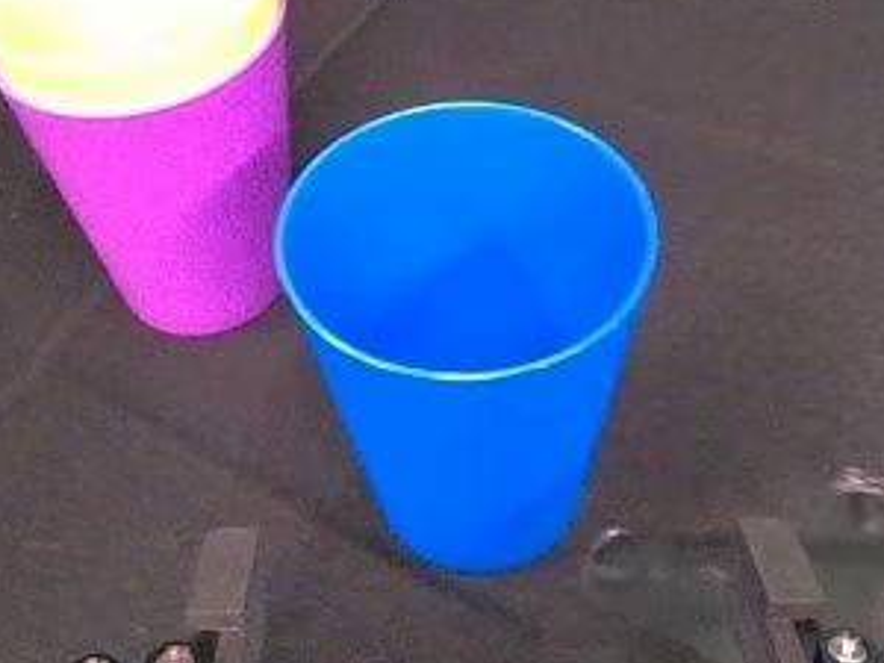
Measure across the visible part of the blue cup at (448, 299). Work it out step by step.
True span ~ 8.3 cm
Opposite edges: (383, 507), (511, 103)
Span in pixels = sqrt((511 - 383)**2 + (507 - 103)**2) = 424 px
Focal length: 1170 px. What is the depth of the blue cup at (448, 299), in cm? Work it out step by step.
Distance = focal length * true span / span in pixels = 1170 * 8.3 / 424 = 22.9 cm
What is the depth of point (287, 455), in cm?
26.1
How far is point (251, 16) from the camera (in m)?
0.228
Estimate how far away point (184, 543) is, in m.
0.246
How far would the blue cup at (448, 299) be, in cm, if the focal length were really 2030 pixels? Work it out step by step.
Distance = focal length * true span / span in pixels = 2030 * 8.3 / 424 = 39.7 cm
